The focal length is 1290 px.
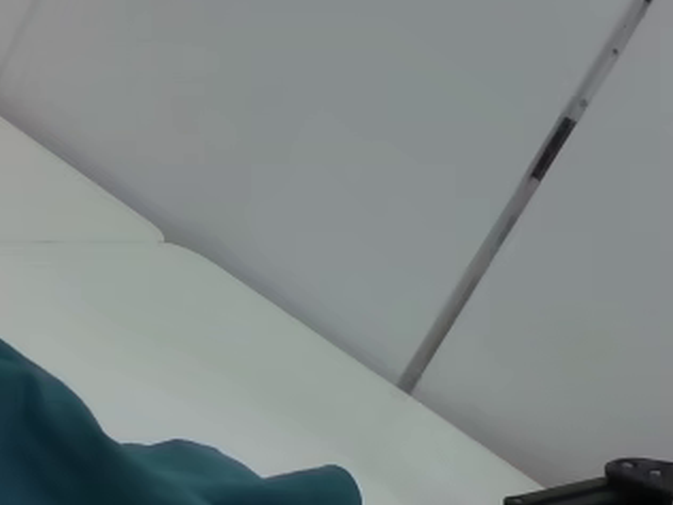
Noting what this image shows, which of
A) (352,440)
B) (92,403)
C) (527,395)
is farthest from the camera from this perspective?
(527,395)

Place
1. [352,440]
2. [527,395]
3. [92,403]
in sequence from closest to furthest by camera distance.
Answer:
[92,403]
[352,440]
[527,395]

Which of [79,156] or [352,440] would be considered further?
[79,156]

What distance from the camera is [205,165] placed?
889 millimetres

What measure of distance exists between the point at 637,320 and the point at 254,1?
32.3 centimetres

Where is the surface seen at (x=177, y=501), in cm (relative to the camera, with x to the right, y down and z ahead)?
(-5.5, 8.6, 44.5)

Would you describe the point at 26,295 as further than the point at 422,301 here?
No

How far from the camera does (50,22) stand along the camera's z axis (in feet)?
3.051

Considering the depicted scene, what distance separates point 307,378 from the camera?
2.482ft

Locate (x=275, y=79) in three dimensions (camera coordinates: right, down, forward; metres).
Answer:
(-0.040, -0.115, 0.866)

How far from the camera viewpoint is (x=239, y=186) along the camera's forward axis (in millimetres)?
880

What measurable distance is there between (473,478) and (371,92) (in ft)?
0.839

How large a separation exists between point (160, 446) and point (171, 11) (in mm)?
452

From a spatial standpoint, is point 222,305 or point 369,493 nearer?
point 369,493

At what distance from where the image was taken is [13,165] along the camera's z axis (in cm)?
84.0

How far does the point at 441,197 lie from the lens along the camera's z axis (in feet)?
2.711

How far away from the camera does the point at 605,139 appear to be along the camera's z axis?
787mm

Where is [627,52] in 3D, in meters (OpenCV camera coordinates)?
(0.169, -0.117, 0.779)

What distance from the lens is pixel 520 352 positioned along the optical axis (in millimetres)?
814

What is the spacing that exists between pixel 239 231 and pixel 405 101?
146mm

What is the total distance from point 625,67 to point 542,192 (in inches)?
3.44

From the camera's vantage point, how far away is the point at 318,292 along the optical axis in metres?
0.863

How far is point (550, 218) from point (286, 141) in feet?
0.599
